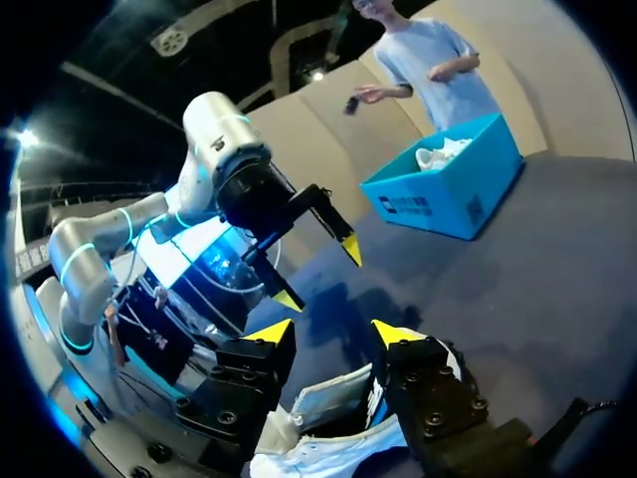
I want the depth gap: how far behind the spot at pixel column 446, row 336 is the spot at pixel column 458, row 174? 6.2 cm
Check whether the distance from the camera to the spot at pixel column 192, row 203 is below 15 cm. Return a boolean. false
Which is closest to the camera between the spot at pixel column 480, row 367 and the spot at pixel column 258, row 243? the spot at pixel column 480, row 367
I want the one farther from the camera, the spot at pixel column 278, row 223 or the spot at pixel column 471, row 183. the spot at pixel column 471, row 183
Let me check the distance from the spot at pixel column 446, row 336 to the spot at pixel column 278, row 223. 25.3 cm
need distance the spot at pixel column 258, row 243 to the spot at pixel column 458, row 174 31.7 cm
